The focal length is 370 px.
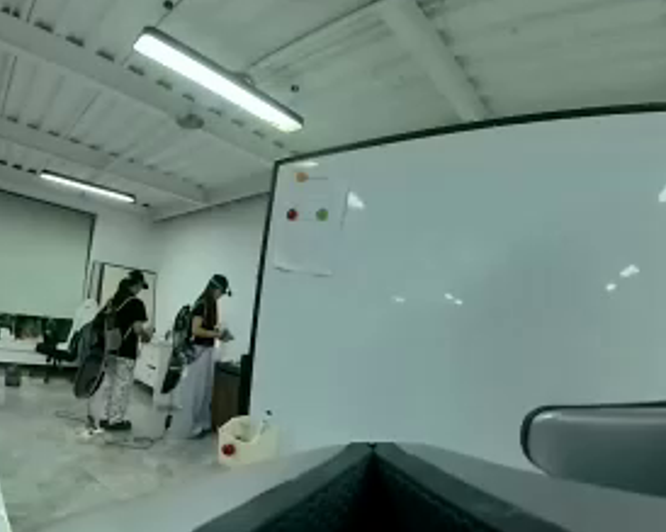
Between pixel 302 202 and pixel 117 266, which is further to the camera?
pixel 117 266

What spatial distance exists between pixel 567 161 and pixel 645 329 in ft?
1.165

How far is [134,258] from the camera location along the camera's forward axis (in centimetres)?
522.6

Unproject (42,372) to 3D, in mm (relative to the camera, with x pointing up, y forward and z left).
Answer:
(-1503, 4477, 4172)

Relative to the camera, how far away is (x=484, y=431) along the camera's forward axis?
636 mm

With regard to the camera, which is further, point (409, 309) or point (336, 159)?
point (336, 159)

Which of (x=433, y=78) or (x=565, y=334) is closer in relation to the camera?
(x=565, y=334)

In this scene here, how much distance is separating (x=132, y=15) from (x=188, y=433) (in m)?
3.558

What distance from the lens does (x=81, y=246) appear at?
473.6 cm

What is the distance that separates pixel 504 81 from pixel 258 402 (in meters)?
2.462

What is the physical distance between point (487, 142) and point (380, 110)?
7.454 ft

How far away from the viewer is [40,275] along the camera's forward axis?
14.157 ft

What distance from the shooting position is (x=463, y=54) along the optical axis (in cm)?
201.8

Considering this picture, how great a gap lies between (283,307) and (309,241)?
0.190 meters

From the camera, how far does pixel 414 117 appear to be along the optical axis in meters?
2.818

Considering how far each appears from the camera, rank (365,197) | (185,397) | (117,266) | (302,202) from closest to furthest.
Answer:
(365,197)
(302,202)
(185,397)
(117,266)

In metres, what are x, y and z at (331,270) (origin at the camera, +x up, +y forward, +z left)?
(-0.012, 0.911, 0.003)

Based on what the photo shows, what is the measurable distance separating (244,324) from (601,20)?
14.204 ft

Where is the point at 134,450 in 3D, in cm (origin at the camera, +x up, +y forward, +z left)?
(-160.5, 285.5, 175.9)

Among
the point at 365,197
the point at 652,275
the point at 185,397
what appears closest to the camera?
the point at 652,275

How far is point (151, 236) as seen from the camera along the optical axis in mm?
5409

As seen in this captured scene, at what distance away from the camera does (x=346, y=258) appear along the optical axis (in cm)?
89.2

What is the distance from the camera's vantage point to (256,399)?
980 millimetres
